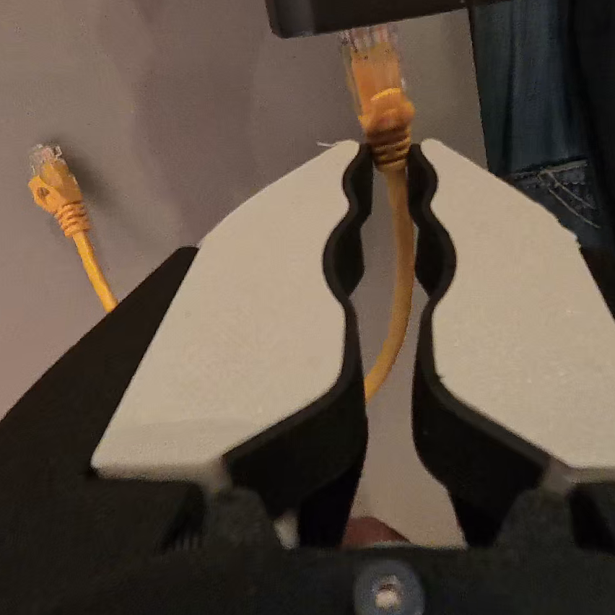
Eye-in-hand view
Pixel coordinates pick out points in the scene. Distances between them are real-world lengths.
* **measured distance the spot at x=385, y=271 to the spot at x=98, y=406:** 25.0 cm.
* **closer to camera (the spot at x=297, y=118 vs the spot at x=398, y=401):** The spot at x=297, y=118.
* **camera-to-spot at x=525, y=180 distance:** 33.5 cm.
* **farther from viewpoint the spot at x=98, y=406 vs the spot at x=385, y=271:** The spot at x=385, y=271.
